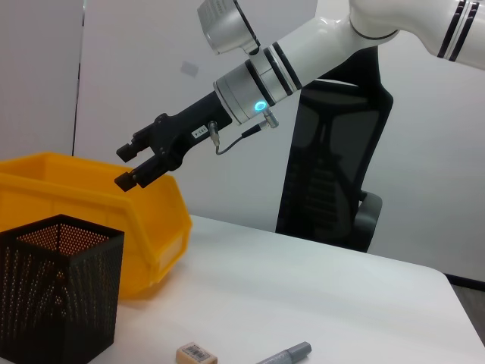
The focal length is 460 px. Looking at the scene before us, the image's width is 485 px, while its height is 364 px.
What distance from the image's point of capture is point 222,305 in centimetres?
53.5

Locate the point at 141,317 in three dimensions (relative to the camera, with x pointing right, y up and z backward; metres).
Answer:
(-0.100, -0.140, -0.485)

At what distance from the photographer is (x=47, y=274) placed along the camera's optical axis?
35.6cm

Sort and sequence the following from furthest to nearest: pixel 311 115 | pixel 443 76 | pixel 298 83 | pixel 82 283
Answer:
pixel 443 76 > pixel 311 115 > pixel 298 83 > pixel 82 283

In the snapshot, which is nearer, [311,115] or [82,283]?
[82,283]

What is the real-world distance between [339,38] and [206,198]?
0.466 meters

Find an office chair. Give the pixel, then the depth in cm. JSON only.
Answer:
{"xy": [334, 174], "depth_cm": 171.0}

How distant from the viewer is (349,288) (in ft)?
2.092

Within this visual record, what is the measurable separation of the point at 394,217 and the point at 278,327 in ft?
6.670

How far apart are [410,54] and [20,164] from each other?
6.653 feet

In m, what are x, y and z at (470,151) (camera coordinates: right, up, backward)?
(1.137, 0.156, -2.279)

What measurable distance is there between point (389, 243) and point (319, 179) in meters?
0.911

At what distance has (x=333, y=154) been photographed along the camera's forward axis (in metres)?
1.724

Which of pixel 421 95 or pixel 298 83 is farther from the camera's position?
pixel 421 95

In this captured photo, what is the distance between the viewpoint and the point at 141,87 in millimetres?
849

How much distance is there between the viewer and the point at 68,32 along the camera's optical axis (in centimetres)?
79.8

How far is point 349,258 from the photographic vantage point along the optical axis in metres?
0.757

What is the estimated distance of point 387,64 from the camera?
2.193m
